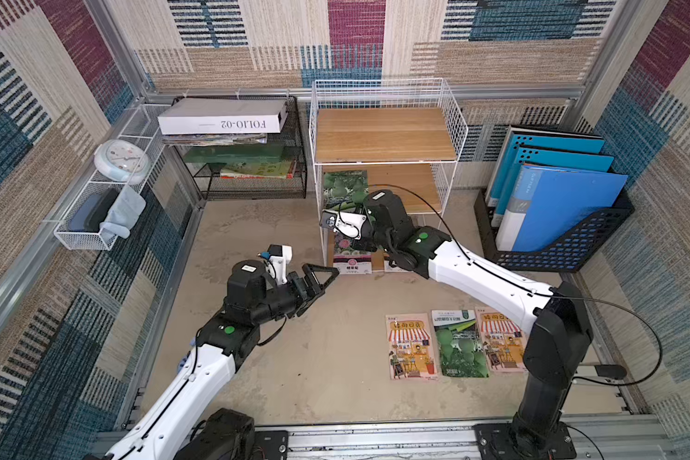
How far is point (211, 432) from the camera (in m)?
0.616
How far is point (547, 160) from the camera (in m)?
0.896
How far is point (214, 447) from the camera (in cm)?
58.4
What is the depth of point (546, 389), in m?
0.546
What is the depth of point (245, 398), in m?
0.822
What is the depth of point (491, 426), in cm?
77.1
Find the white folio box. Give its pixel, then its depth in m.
(270, 114), 0.803 m
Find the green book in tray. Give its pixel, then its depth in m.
(237, 154), 0.971 m
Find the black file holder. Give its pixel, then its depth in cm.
(564, 254), 95.8 cm
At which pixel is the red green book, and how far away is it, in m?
(260, 169), 1.023 m
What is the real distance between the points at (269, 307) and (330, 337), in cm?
31.3
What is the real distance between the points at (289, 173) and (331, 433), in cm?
67.5
